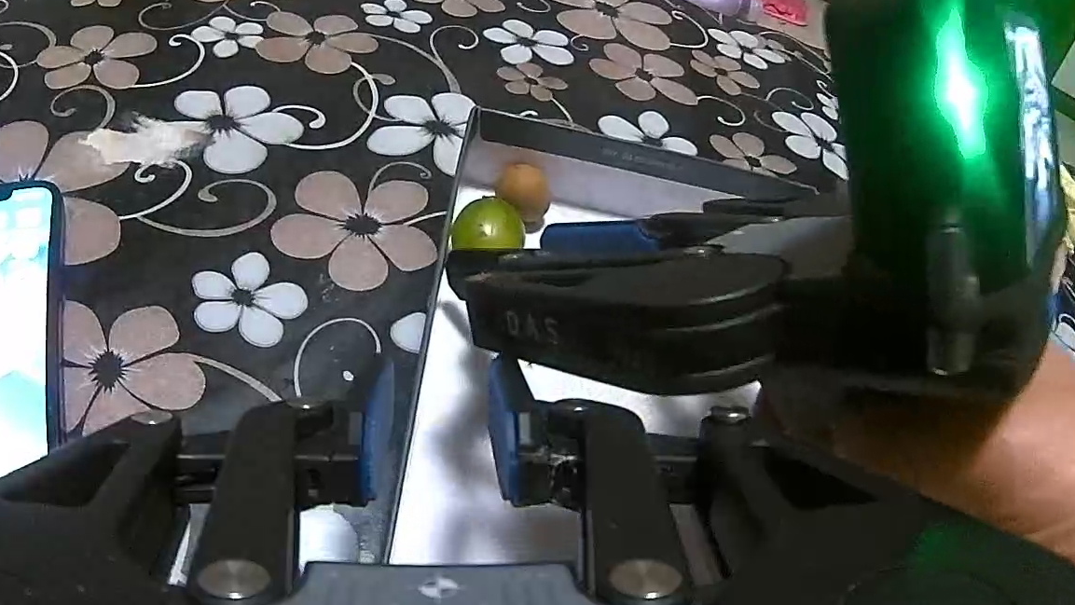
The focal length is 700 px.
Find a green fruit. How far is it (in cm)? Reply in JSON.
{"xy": [487, 224], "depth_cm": 27.2}
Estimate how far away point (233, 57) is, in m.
0.38
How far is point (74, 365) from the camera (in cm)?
22.5
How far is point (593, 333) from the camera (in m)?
0.15
